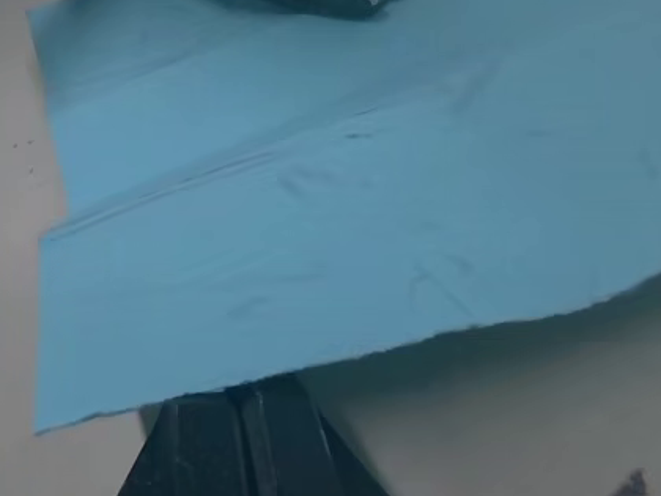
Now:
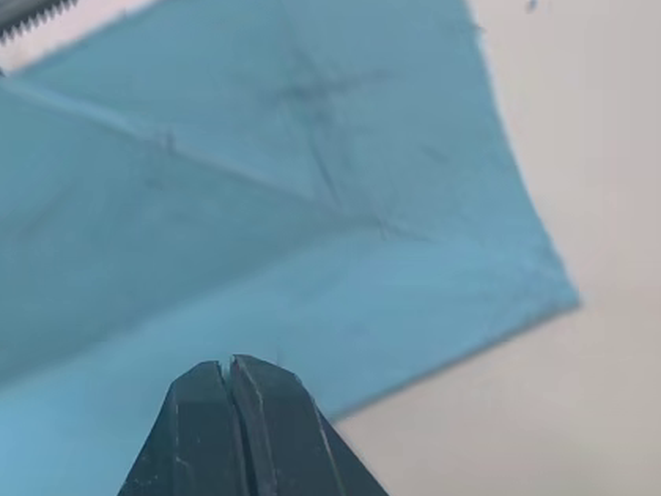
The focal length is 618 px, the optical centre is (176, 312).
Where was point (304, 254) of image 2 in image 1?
out of view
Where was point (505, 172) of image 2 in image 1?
out of view
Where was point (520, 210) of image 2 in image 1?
out of view
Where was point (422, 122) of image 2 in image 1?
out of view
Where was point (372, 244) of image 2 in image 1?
out of view
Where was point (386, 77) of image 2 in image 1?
out of view
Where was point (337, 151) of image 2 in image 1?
out of view
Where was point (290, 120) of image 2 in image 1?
out of view
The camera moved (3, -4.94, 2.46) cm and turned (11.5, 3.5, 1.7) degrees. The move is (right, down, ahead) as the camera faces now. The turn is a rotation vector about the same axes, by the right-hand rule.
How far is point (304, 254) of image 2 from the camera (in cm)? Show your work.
In image 1: out of view, so can't triangulate
Estimated depth ≈ 10.7 cm
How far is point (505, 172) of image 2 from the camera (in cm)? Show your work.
In image 1: out of view, so can't triangulate
Estimated depth ≈ 10.8 cm
